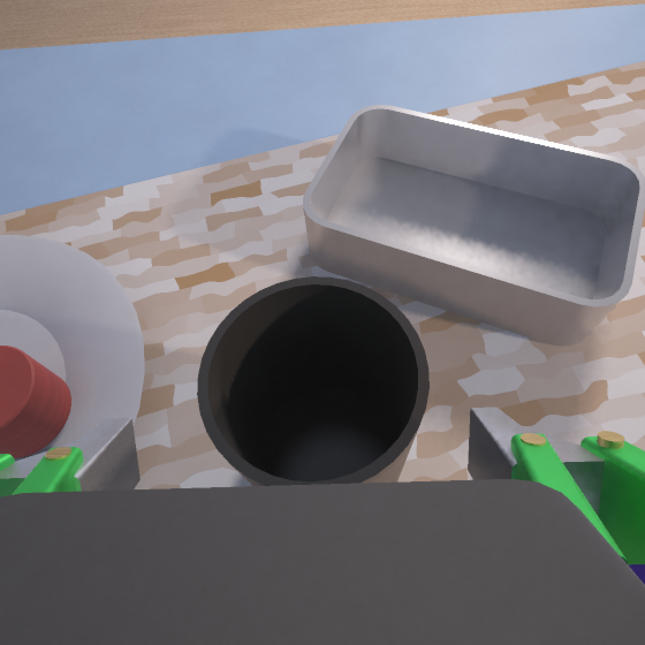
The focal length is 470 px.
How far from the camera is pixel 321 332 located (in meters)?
0.176

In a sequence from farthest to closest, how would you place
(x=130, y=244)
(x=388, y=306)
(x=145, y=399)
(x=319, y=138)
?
(x=319, y=138)
(x=130, y=244)
(x=145, y=399)
(x=388, y=306)

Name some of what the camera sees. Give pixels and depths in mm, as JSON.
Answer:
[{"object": "tray", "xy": [478, 221], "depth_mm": 268}, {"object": "cylinder", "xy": [29, 403], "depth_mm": 196}, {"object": "mug", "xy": [315, 385], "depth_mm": 222}]

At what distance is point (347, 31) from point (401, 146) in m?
0.156

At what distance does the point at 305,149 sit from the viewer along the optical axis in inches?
12.17

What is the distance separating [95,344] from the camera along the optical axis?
0.236m

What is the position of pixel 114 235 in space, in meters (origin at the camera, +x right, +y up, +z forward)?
(-0.124, 0.052, 0.284)

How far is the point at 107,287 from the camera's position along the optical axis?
24.9 cm

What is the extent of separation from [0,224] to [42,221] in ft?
0.087

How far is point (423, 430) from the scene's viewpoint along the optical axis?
0.708ft

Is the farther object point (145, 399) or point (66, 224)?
point (66, 224)

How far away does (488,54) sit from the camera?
349 mm

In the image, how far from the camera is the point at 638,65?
329 millimetres

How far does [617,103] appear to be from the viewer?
1.023 feet

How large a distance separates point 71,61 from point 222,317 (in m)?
0.282

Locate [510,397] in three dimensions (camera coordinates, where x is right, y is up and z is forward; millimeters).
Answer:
(88, -35, 221)

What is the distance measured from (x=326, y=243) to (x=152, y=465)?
13.4 centimetres

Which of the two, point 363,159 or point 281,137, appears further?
point 281,137
